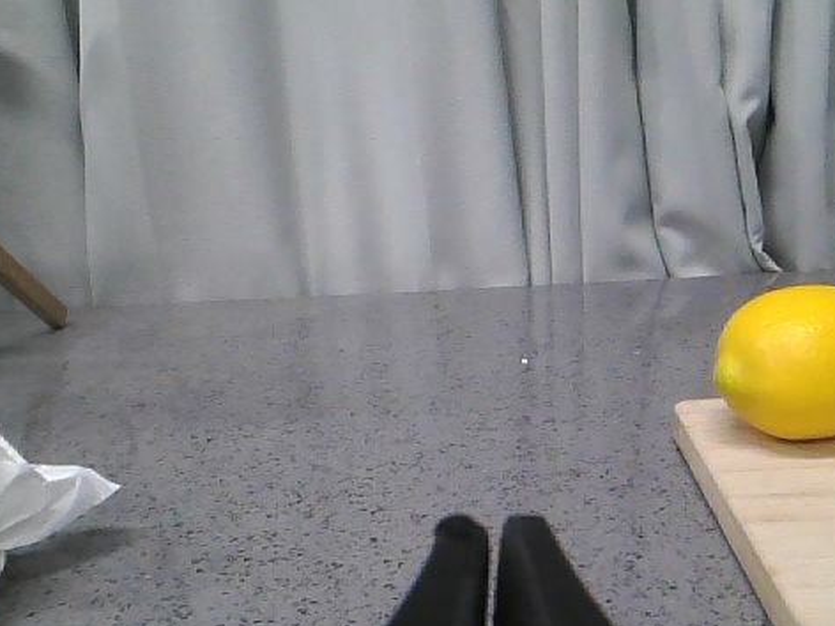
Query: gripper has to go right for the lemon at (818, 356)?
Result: Yes
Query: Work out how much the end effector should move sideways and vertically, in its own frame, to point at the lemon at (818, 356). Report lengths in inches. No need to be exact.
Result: Move 5in to the right and 2in down.
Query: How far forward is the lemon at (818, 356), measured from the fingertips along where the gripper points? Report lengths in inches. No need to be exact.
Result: Something like 9in.
